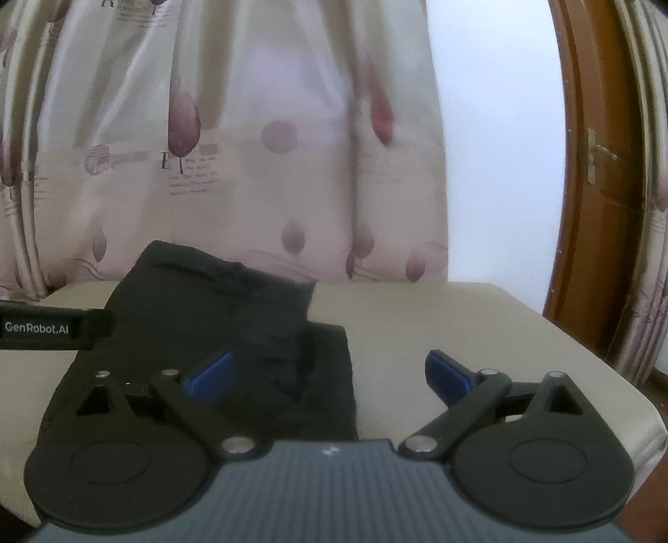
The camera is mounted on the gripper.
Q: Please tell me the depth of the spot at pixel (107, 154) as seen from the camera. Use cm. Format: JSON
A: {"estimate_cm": 55.6}
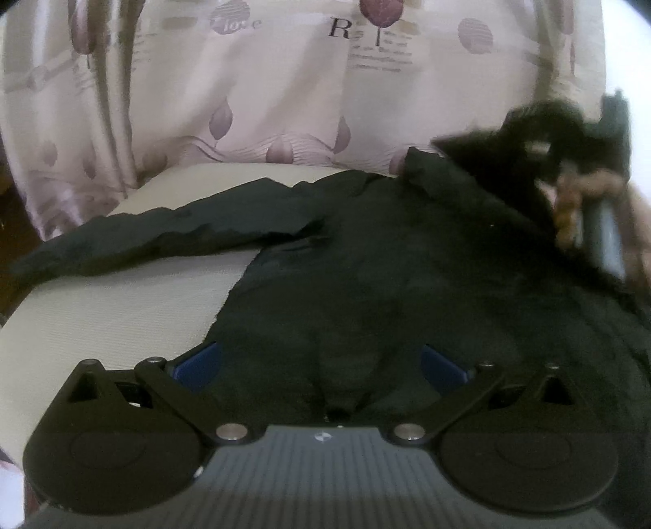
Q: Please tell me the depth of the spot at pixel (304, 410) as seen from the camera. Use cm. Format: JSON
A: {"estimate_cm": 17.1}
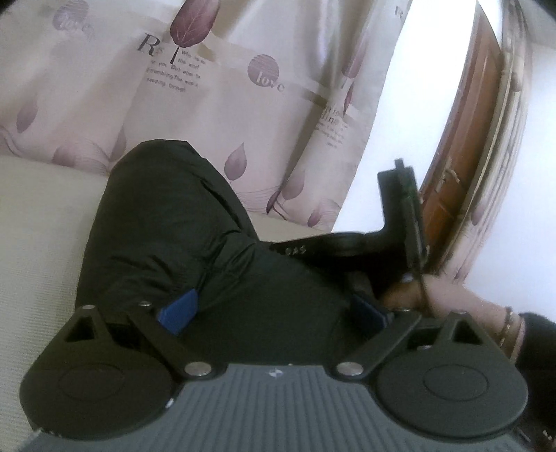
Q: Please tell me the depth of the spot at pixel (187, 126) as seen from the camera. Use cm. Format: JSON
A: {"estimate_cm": 46.9}
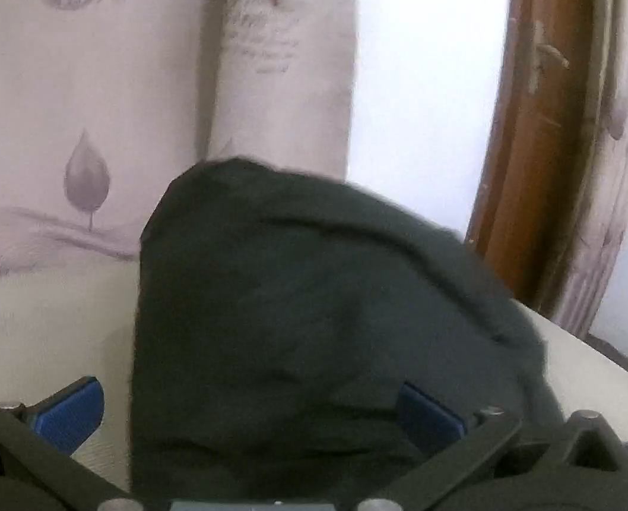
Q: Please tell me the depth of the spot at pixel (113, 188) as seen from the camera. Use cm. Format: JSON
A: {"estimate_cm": 44.5}
